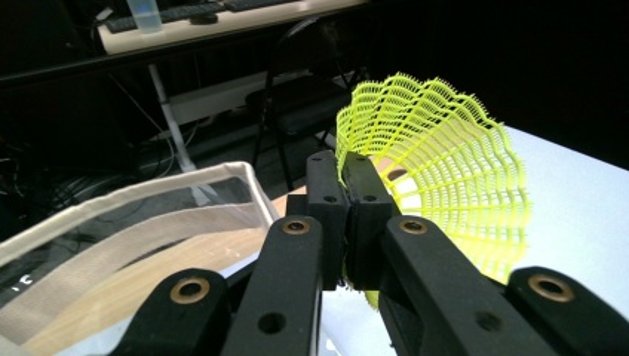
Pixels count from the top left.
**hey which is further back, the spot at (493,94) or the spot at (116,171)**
The spot at (116,171), I'd say.

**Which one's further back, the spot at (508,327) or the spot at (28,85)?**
The spot at (28,85) is deeper.

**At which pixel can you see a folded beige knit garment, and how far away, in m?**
I can't see the folded beige knit garment here.

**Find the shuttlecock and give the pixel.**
(445,171)

